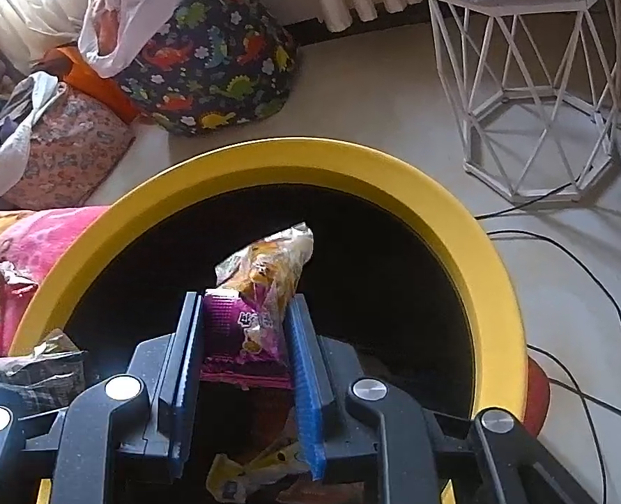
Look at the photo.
[INFO] additional distance point [490, 93] beyond point [336, 437] (millimeters): 827
[INFO] additional distance point [197, 125] beyond point [169, 391] (millimeters): 1157
[INFO] additional distance point [327, 36] beyond point [24, 337] (millimeters): 1086
[INFO] distance from point [24, 337] to point [336, 437] (millimeters): 229
[INFO] point [419, 38] distance to camera (millimeters): 1150
